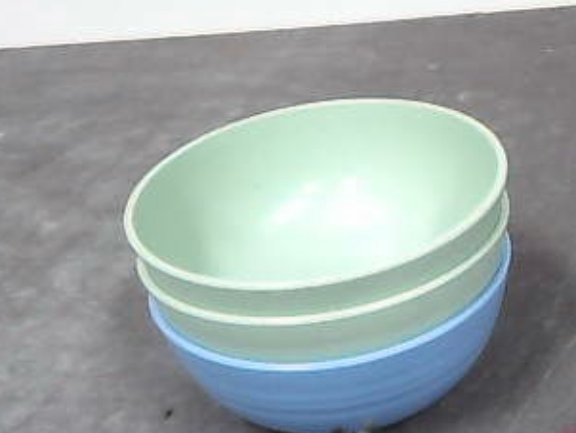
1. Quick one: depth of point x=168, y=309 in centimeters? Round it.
28 cm
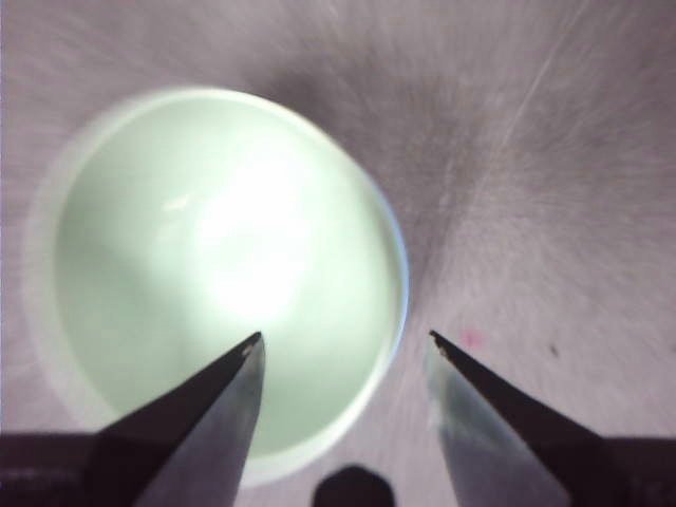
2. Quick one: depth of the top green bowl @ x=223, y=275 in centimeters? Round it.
23 cm
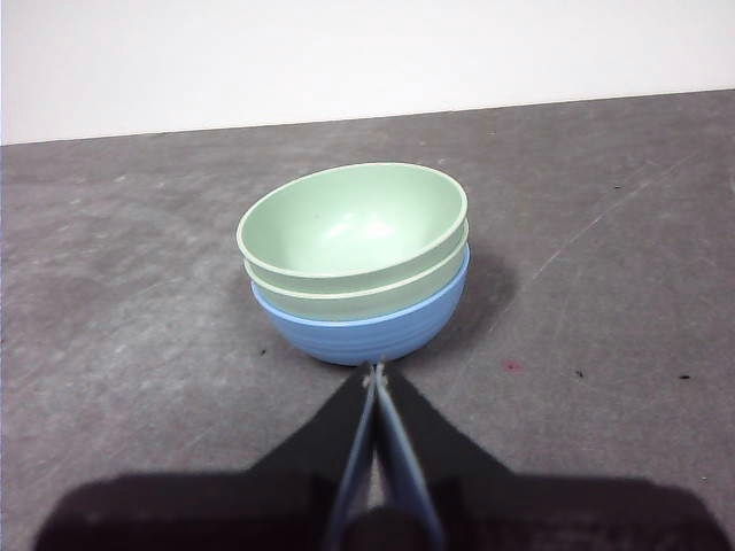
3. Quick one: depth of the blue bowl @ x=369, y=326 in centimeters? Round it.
27 cm
